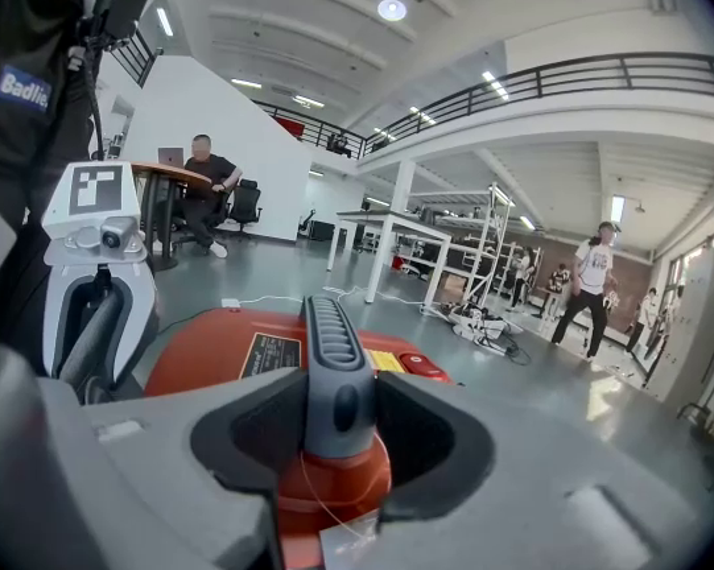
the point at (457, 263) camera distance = 326 cm
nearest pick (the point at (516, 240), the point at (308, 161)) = the point at (308, 161)
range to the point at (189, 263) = 143 cm
